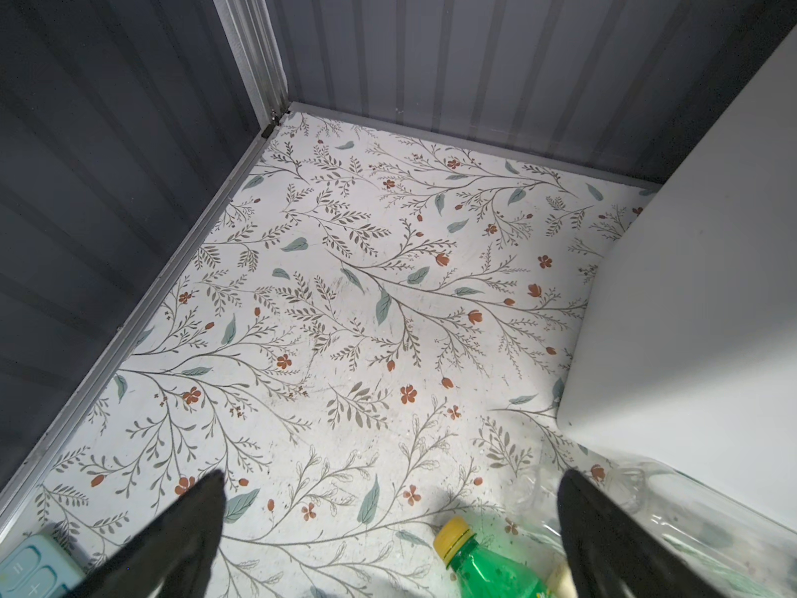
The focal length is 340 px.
### Spin the picture half a turn in its own plane. Which side of the green bottle @ (x=485, y=564) is the teal calculator @ (x=25, y=569) on then, left or right?
right

### To shift the view from the teal calculator @ (x=25, y=569) toward the green bottle @ (x=485, y=564), should the camera pan right or left?
right

